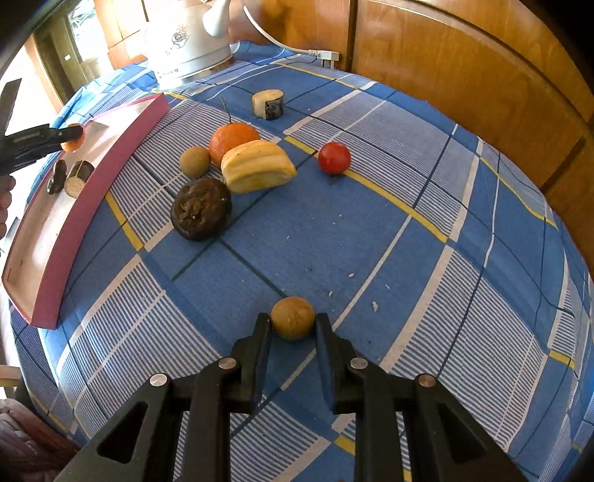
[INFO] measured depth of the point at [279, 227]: 151mm.
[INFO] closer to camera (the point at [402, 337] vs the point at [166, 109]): The point at [402, 337].
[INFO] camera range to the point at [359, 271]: 139mm.
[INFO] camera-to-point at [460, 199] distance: 161mm.
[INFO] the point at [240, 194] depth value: 163mm.
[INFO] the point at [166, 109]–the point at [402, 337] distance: 348mm.
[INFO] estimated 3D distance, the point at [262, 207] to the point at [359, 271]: 80mm.
